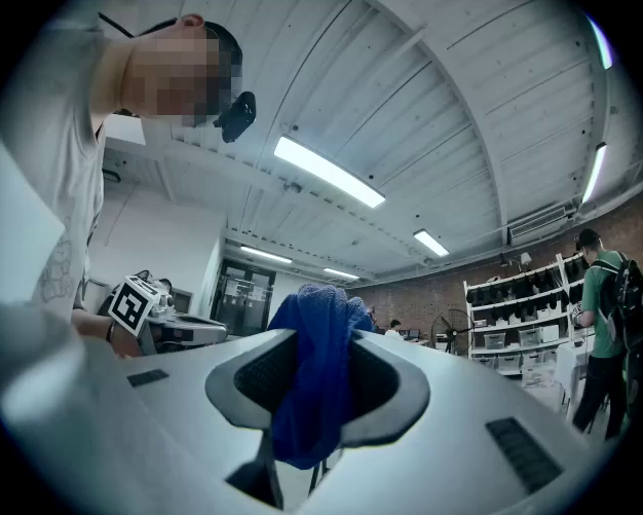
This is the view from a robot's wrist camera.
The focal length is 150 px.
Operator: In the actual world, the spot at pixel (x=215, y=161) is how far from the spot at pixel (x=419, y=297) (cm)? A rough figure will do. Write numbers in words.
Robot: Five hundred thirty-six centimetres
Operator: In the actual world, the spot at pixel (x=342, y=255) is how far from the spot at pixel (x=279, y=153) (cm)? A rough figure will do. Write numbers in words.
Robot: Three hundred thirty-four centimetres
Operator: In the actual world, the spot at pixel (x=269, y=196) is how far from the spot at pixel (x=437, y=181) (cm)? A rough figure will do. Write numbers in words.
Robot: Two hundred forty-one centimetres
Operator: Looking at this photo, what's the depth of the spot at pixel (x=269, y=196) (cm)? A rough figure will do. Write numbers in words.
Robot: Two hundred twenty-eight centimetres
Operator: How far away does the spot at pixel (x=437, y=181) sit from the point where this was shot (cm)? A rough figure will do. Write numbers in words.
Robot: One hundred sixty-three centimetres
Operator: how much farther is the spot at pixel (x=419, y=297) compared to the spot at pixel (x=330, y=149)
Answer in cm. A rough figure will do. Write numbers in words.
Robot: Two hundred fifty-one centimetres
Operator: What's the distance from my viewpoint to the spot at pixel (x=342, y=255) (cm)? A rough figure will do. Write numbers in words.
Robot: Four hundred twenty-five centimetres
